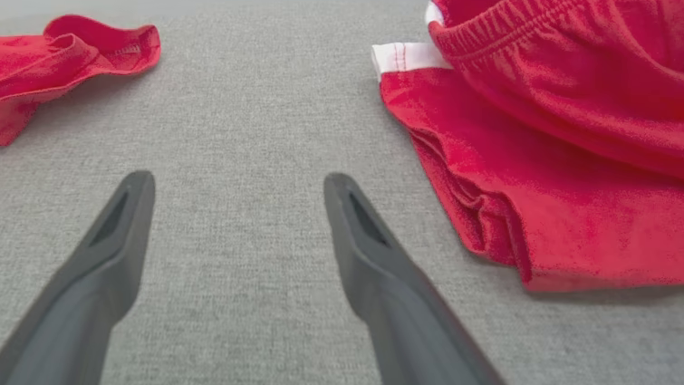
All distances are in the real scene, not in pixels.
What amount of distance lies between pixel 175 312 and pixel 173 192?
0.187ft

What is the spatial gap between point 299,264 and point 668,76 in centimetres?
13.7

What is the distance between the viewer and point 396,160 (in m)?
0.213

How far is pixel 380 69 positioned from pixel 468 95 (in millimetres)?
45

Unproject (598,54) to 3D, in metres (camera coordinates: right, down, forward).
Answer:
(0.086, -0.047, 0.164)

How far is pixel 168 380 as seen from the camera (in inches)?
5.54

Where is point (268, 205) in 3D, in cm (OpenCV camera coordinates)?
(-3.1, 0.5, 18.9)

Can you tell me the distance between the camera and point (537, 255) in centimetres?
15.8

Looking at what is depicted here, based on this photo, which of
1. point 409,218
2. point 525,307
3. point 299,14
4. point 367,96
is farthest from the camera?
point 299,14

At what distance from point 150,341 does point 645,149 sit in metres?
0.181

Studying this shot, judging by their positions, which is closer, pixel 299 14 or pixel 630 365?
pixel 630 365

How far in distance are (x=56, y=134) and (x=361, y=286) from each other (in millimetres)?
206

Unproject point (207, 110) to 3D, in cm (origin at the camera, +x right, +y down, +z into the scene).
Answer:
(-7.2, -4.4, 23.0)

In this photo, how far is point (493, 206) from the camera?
0.174 metres

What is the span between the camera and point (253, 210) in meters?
0.186

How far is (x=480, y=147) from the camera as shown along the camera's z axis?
20.1cm

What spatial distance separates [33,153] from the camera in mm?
200

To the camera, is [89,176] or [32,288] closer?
[32,288]

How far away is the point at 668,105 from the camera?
6.51 inches

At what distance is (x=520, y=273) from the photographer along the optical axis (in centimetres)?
16.9

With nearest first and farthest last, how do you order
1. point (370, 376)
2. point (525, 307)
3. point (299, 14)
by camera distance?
point (370, 376), point (525, 307), point (299, 14)

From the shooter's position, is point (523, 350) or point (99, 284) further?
point (523, 350)

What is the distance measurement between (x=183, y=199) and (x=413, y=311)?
0.457ft
